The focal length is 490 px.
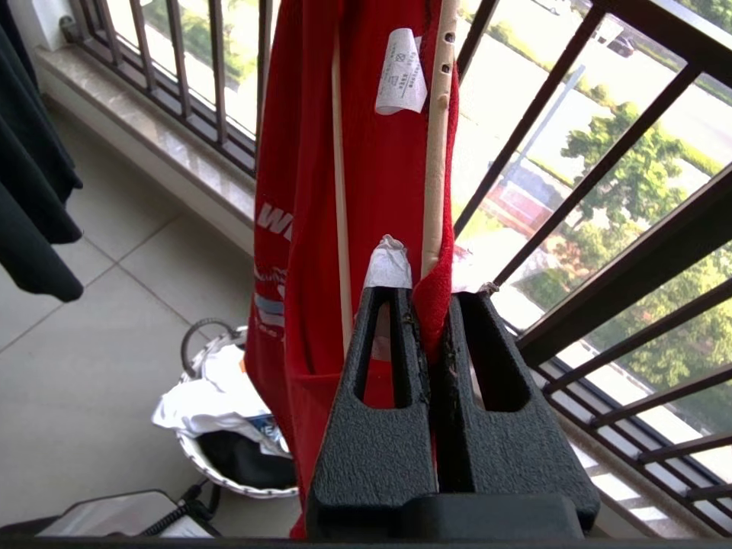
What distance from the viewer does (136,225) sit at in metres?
1.482

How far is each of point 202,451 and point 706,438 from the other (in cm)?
97.1

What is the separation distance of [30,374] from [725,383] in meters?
1.524

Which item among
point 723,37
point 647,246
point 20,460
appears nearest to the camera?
point 723,37

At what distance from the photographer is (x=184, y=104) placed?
133.3cm

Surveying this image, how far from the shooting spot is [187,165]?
130.8 cm

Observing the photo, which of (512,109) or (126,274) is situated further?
(126,274)

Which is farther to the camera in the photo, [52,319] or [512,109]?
[52,319]

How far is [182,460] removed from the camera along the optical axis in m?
1.192

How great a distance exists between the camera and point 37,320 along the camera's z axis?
51.55 inches

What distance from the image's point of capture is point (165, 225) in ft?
4.908

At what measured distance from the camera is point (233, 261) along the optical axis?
147.0 centimetres

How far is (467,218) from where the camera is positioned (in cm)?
101.1

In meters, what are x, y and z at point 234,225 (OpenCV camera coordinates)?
(-0.376, -0.140, 1.420)

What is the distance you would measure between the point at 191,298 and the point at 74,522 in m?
0.622

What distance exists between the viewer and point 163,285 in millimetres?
1404

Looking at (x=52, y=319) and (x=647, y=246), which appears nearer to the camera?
(x=647, y=246)

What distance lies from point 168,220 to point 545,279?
3.626 feet

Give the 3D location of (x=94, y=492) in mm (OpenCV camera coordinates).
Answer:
(-624, 502, 1132)

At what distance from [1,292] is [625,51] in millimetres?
1533

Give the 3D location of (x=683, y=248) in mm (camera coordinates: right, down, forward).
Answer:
(470, -39, 712)

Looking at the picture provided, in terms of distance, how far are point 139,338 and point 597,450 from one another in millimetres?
1164

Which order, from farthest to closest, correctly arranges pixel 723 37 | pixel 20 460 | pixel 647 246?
1. pixel 20 460
2. pixel 647 246
3. pixel 723 37
